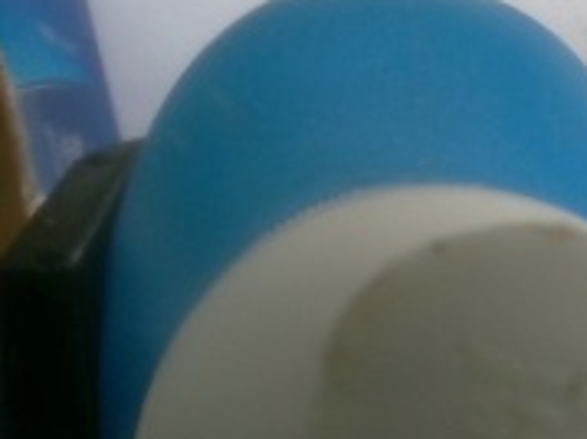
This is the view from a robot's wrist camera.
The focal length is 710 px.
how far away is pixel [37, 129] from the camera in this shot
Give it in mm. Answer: 243 mm
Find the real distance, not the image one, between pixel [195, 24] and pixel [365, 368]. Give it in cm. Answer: 35.2 cm
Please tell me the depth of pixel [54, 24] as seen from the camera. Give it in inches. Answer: 11.6 in
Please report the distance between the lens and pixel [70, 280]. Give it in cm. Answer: 7.7 cm
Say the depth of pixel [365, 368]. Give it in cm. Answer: 5.7 cm
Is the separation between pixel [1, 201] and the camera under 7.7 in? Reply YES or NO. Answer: NO
